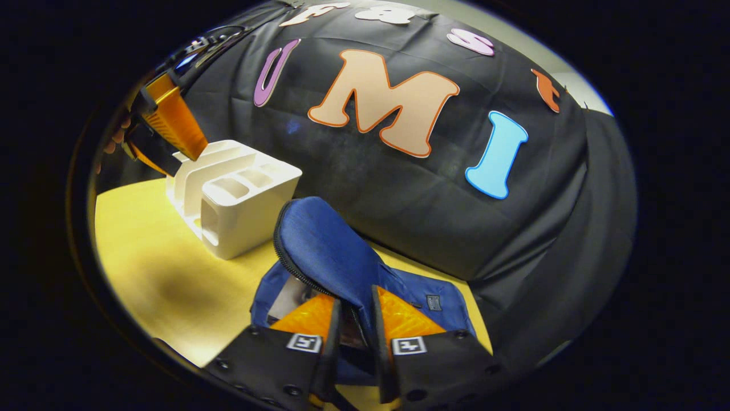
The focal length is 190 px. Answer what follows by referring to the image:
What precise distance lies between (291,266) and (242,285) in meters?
0.203

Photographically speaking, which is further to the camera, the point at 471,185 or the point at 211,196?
the point at 471,185

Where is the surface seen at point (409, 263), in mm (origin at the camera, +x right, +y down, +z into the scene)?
(148, 199, 572)

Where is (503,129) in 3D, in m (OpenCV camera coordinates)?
(0.395, -0.261, 0.364)

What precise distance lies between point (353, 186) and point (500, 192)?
0.447 metres

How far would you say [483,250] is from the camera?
20.44 inches

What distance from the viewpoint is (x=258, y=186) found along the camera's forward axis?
1.128 ft

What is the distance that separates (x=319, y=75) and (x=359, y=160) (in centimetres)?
33.8

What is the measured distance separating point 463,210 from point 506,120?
0.348 m

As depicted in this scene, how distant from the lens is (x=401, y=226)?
1.796 ft

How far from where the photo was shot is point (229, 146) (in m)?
0.396

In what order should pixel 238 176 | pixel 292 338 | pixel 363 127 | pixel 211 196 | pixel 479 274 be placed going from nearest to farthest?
pixel 292 338, pixel 211 196, pixel 238 176, pixel 363 127, pixel 479 274

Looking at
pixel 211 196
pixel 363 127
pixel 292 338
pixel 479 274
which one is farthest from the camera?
pixel 479 274

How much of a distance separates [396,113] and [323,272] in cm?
46.1

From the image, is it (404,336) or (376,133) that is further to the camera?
(376,133)

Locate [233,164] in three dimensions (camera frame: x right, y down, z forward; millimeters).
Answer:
(-329, -131, 359)

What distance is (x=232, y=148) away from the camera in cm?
38.8

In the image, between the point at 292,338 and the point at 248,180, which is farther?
the point at 248,180

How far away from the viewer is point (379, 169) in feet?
1.622

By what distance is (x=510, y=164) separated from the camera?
397 millimetres

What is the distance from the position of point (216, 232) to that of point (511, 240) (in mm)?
815

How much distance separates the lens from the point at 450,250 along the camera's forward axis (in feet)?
1.787

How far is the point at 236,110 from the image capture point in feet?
1.528
